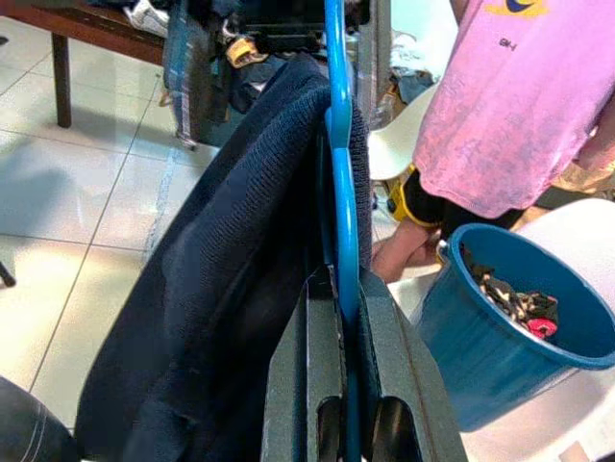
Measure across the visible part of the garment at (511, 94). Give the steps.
Physical size ≈ 27.6 cm
Edge pixels: (447, 70), (593, 126)
Apparent size = √((593 − 447)² + (126 − 70)²) = 156 px
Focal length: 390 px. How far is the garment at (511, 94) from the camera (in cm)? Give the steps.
Distance from the camera = focal length × physical size ÷ apparent size = 390 × 27.6 ÷ 156 = 69.0 cm
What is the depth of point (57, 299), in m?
1.184
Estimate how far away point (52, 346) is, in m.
1.070
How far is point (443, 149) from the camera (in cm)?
80.8
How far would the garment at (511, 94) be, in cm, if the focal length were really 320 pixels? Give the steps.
Distance from the camera = focal length × physical size ÷ apparent size = 320 × 27.6 ÷ 156 = 56.6 cm
